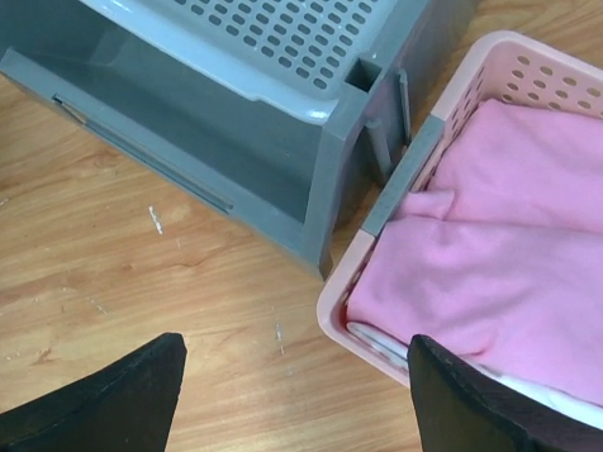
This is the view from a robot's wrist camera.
Is the pink basket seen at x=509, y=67 less than 10cm away from the gripper tips or not? Yes or no? no
How far left or right should I steer the arm to line up with the large grey crate seen at x=281, y=172? In cm, please. No need to be exact. 2cm to the left
Along the approach axis only, how far from the fingertips to the large grey crate seen at x=281, y=172? In cm, please. No need to be exact. roughly 23cm
